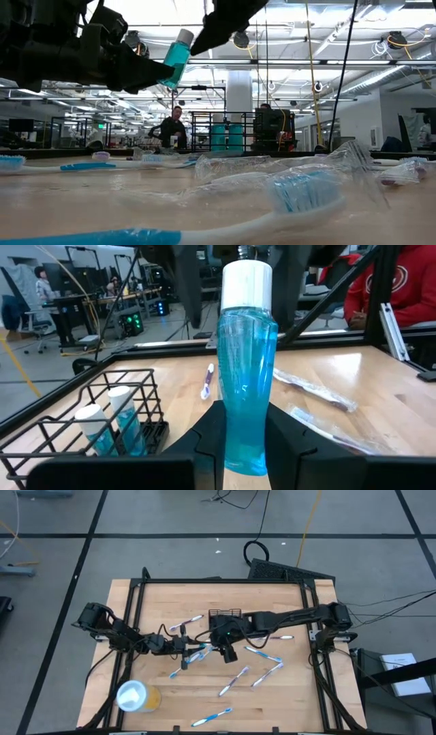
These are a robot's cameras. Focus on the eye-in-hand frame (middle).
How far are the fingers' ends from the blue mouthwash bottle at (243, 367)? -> 2.8 cm.
